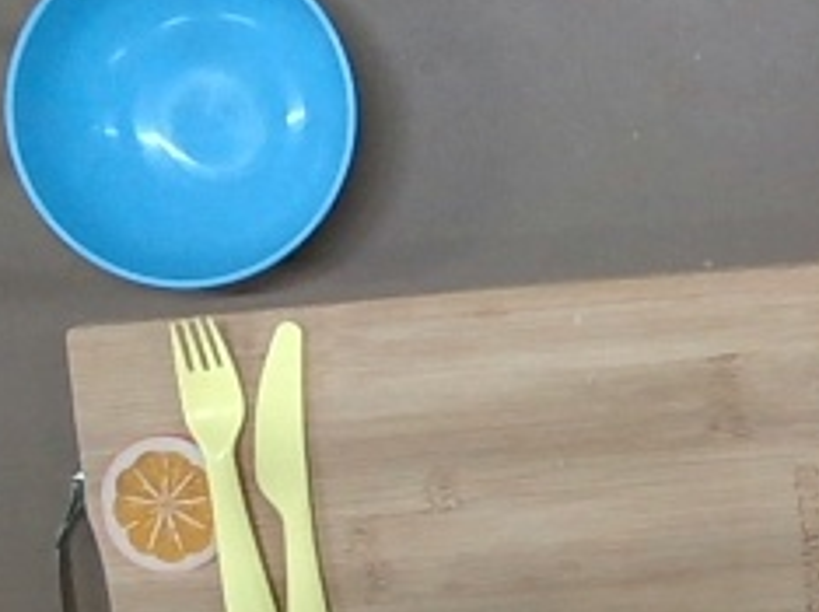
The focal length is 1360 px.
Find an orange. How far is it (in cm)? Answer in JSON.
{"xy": [159, 519], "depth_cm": 56.5}
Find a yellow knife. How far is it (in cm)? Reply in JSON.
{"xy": [285, 473], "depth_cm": 56.3}
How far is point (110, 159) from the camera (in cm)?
54.5
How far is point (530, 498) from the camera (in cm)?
56.7
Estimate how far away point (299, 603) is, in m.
0.57
